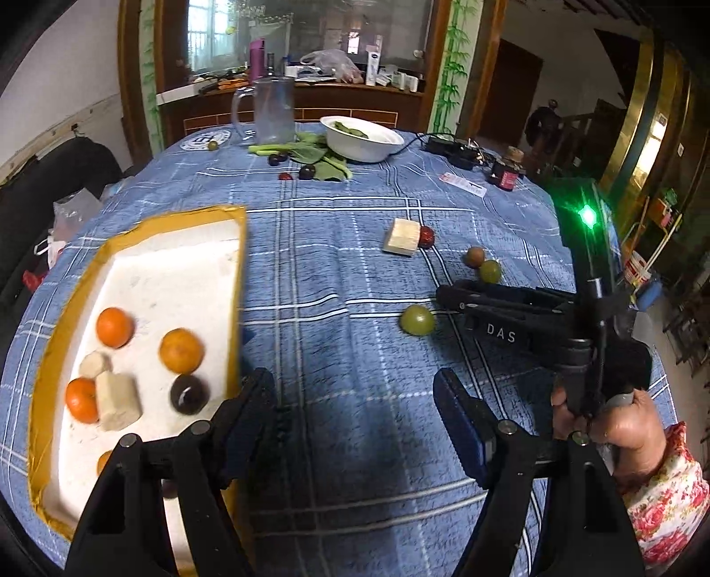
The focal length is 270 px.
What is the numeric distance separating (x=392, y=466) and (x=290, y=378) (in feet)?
0.293

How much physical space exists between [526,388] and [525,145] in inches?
208.02

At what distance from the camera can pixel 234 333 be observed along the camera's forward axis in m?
0.145

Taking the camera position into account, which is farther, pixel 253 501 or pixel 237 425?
pixel 253 501

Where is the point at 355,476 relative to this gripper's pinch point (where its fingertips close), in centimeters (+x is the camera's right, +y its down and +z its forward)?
(0.1, 6.9, 0.5)

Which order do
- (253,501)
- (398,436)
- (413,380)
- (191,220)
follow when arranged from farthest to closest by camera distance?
(191,220) → (413,380) → (398,436) → (253,501)

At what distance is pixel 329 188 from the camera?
344 millimetres

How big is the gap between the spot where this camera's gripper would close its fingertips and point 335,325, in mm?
77

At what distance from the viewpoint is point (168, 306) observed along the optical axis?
0.665ft

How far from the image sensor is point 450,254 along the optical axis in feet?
0.938

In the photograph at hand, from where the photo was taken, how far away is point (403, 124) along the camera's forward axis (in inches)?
39.62

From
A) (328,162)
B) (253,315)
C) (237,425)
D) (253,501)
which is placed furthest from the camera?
(328,162)

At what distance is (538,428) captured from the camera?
6.26 inches

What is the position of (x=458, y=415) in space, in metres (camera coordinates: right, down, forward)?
(0.036, 0.040, 0.083)

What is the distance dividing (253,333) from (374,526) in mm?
159

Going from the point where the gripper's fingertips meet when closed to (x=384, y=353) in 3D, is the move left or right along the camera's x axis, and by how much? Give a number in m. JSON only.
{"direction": "right", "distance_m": 0.024}

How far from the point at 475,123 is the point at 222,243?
1.280 metres

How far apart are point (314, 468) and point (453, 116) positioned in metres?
1.485

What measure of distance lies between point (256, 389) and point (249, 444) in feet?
0.072

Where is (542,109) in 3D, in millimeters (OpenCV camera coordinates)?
(2214, -2218, 2016)

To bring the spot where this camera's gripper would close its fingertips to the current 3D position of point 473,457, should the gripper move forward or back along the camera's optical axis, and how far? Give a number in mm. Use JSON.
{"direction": "back", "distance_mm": 62}

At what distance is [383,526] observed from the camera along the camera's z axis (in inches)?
4.49

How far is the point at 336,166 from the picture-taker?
0.400 metres

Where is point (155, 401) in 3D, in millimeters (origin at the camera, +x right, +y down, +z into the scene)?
(-142, 73, 148)

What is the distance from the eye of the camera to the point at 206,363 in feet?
0.574

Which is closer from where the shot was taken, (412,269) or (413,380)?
(413,380)

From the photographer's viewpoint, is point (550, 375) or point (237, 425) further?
point (550, 375)
